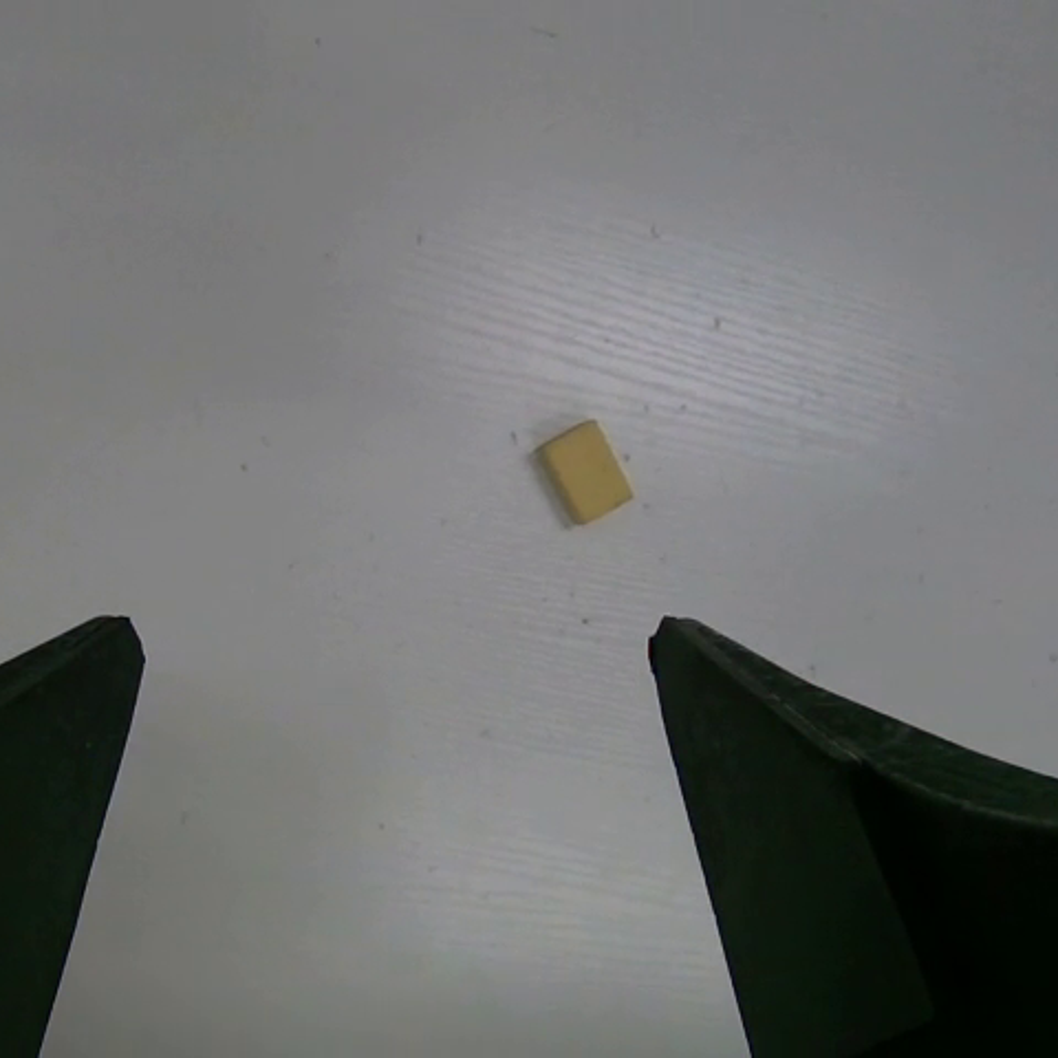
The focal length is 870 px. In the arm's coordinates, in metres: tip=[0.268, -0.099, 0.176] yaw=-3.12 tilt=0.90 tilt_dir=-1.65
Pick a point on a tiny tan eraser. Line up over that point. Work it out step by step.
Tiny tan eraser: at (583, 468)
Going straight down, the gripper lands at: (359, 587)
Error right in the image ≈ 0.080 m
Error up in the image ≈ 0.042 m
Image right, in the arm's axes = (cos(yaw), sin(yaw)) = (cos(-3.12), sin(-3.12)) = (-1.000, -0.022)
Image up, in the arm's axes = (-sin(yaw), cos(yaw)) = (0.022, -1.000)
Move = error right · image right + error up · image up = 0.080 · (-1.000, -0.022) + 0.042 · (0.022, -1.000) = (-0.079, -0.044) m
Target = tip + move = (0.268, -0.099) + (-0.079, -0.044) = (0.189, -0.143) m
Length of the move = √((-0.079)² + (-0.044)²) = 0.090 m
Lined up already (within 0.02 m)? 0.090 ≥ 0.02, so no
